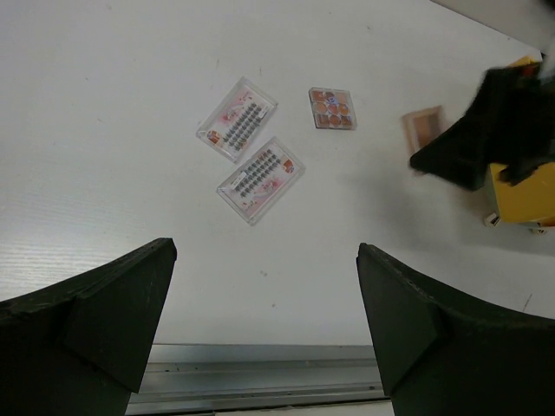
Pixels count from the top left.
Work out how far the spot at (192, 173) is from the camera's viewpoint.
about 17 inches

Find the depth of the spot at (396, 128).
about 23 inches

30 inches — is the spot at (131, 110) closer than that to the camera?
yes

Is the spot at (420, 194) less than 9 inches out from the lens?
no

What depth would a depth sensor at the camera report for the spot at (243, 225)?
about 17 inches

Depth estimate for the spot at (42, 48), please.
about 16 inches

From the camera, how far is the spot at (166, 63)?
about 18 inches

